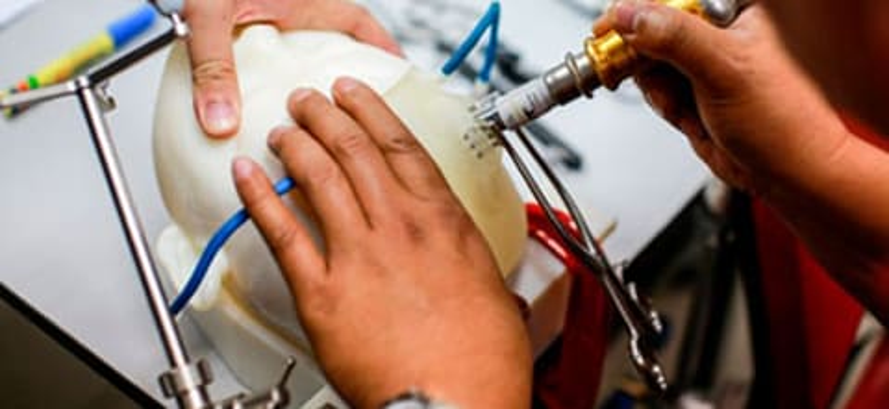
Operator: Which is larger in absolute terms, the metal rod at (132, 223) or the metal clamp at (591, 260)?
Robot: the metal clamp
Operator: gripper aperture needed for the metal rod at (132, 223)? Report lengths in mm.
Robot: 9 mm
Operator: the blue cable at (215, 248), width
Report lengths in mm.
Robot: 6 mm
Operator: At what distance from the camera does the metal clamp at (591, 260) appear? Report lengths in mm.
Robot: 995 mm
